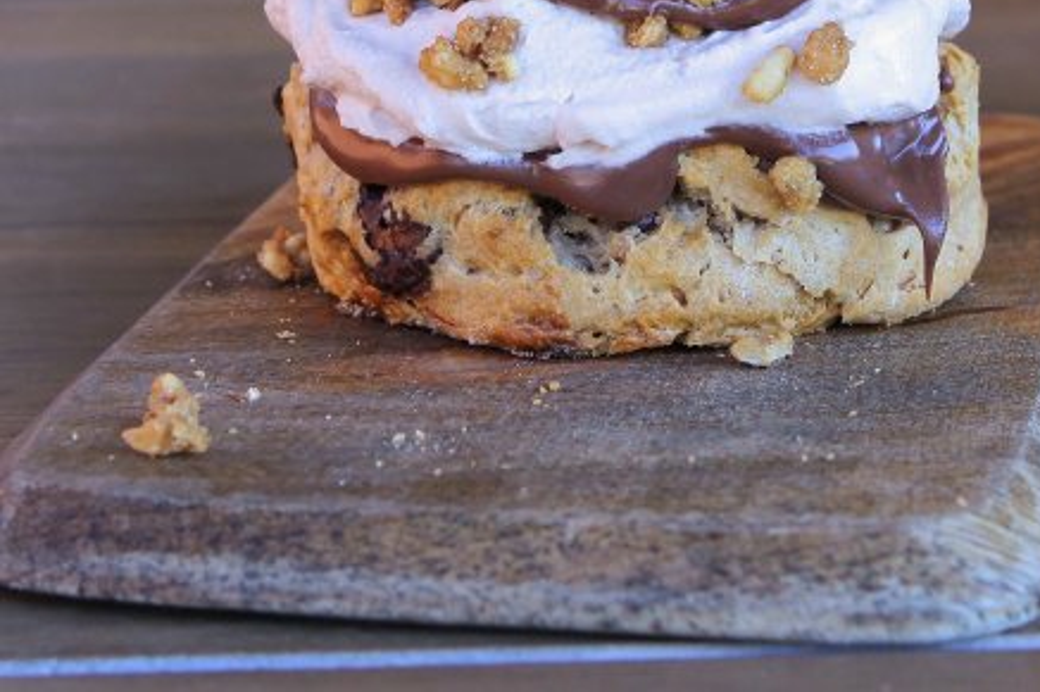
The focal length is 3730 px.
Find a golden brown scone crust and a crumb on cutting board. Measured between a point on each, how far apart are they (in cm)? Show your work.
Golden brown scone crust: at (646, 269), depth ≈ 38.8 cm
Crumb on cutting board: at (170, 422), depth ≈ 36.3 cm
Gap across the image ≈ 4.8 cm
Depth gap = 38.8 - 36.3 = 2.5 cm
Total distance = √(gap across the image² + depth gap²) = √(4.8² + 2.5²) = 5.4 cm
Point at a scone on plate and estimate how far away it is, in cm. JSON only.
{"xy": [631, 15], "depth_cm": 38.5}
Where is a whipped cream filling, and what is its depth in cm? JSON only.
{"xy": [608, 72], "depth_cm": 38.5}
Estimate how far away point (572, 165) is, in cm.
38.6
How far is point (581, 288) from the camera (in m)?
0.39
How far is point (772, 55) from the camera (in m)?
0.38
